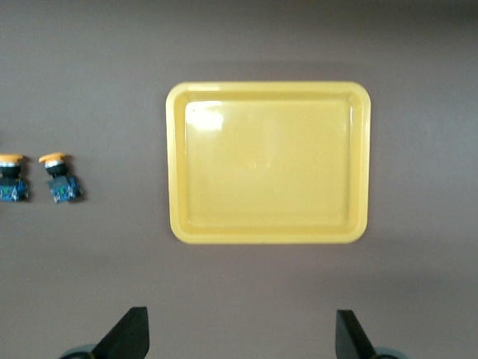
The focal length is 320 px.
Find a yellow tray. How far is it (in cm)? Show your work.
Pixel: (268, 92)
Edge pixels: (168, 162), (369, 162)
Size in the image = 369 - 168 = 201 px
True size ≈ 33.5 cm
Distance = focal length · true size / size in the image = 320 · 33.5 / 201 = 53.3 cm
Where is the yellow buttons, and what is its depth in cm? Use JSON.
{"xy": [60, 177], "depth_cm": 53.2}
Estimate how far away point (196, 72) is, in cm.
53.8
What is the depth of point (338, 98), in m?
0.54
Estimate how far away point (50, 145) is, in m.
0.55
